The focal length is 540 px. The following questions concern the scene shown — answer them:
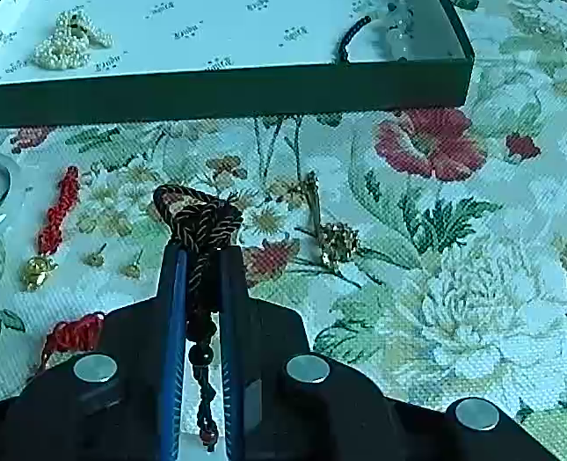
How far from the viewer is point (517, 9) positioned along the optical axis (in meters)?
0.368

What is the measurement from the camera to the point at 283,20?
36.2cm

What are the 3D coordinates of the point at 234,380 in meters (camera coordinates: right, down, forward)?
(-0.007, 0.024, 0.086)

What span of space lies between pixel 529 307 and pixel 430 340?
5.1 cm

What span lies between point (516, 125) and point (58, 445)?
298 mm

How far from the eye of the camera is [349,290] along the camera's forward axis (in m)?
0.240

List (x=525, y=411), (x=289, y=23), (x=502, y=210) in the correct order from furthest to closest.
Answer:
1. (x=289, y=23)
2. (x=502, y=210)
3. (x=525, y=411)

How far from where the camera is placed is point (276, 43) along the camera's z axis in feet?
1.131

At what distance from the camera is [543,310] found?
0.226m

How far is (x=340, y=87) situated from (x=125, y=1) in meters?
0.212

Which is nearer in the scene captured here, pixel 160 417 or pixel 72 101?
pixel 160 417

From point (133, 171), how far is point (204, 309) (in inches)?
6.96

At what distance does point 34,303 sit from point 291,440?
0.199 m

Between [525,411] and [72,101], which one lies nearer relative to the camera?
[525,411]

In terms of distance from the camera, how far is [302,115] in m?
0.306

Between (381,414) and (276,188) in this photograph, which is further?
(276,188)

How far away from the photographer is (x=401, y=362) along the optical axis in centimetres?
21.8

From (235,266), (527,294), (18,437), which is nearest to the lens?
(18,437)

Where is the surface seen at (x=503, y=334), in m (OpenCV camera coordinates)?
(0.097, 0.048, 0.222)

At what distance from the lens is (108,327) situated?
95 mm

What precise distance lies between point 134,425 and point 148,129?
250 millimetres

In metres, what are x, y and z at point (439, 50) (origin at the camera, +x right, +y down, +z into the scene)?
(0.102, -0.110, 0.322)

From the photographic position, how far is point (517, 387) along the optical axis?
0.208 m
